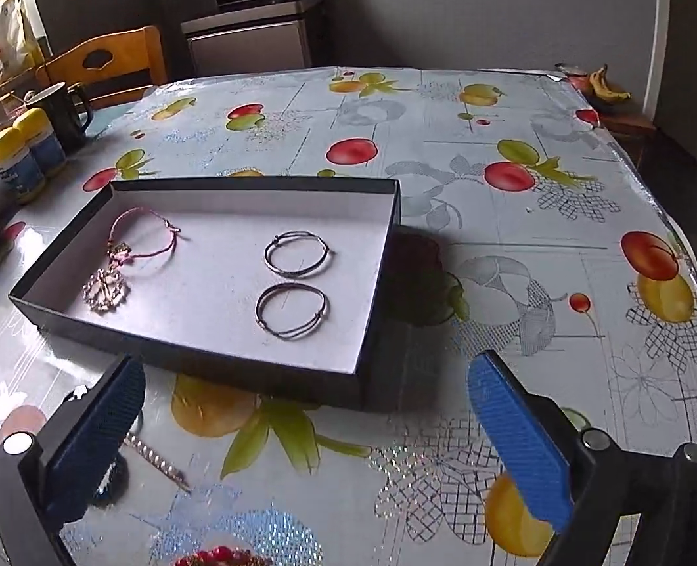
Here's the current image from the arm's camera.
**Question:** i need the depth for the dark tray at (242, 188)
[metres] Reply in plain English.
**Answer:** Looks like 0.332m.

**Question:** What's the camera's distance to the surface at (473, 521)? [metres] Reply in plain English.
**Answer:** 0.169m or so.

**Question:** Is it the case that the thin beaded pin at (157, 457) lies farther from the camera than the surface at (79, 173)? (yes/no)
**Answer:** No.

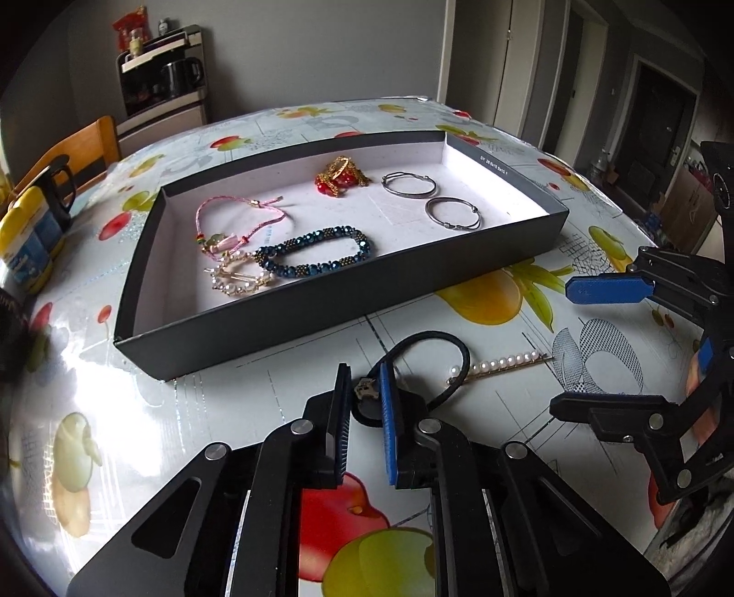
**Question:** i need the depth for the pearl clip at (236, 276)
[metres] Reply in plain English.
**Answer:** Looks like 0.166m.

**Question:** What's the camera's distance to the dark tray at (321, 317)? [metres] Reply in plain English.
**Answer:** 0.137m or so.

**Question:** Is it the case that the surface at (240, 334) lies farther from the camera than the surface at (354, 92)? (yes/no)
**Answer:** No.

